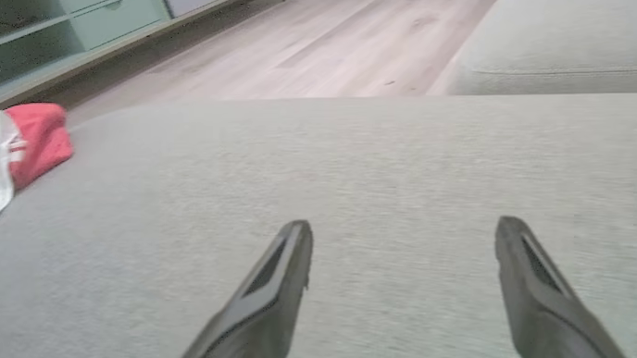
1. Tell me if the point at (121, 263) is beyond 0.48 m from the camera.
No
